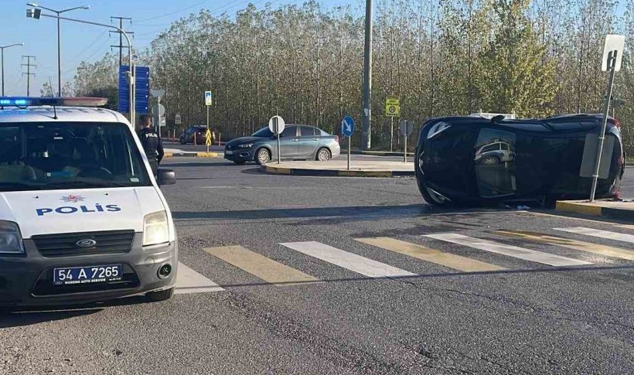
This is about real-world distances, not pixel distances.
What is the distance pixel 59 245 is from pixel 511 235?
291 inches

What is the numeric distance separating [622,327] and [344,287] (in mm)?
2769

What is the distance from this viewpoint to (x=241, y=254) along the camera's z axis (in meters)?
10.2

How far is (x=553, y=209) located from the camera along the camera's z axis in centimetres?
1576

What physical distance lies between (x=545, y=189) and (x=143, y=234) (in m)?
10.8

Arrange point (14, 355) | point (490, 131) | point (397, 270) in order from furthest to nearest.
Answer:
point (490, 131) → point (397, 270) → point (14, 355)

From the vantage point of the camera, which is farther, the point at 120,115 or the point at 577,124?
the point at 577,124

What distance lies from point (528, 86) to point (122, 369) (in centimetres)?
4445

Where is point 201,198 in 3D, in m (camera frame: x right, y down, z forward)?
(-2.49, 0.23, 17.36)

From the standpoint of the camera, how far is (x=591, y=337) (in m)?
6.18

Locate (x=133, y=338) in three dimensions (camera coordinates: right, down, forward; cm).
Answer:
(-143, 118, 631)

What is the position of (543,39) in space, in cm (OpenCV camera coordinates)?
(1483, -968, 5173)

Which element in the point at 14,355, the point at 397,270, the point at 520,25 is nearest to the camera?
the point at 14,355

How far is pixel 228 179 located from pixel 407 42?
41.2 metres

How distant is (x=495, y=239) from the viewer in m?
11.5

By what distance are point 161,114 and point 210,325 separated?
33.5m

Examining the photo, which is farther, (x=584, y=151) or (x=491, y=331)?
(x=584, y=151)

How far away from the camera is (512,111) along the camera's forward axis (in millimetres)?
46264

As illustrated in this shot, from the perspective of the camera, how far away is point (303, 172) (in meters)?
26.6

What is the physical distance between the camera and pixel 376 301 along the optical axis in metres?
7.46

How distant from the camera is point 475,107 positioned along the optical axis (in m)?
49.0

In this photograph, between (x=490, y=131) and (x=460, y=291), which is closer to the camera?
(x=460, y=291)

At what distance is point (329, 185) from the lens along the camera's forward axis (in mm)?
21488
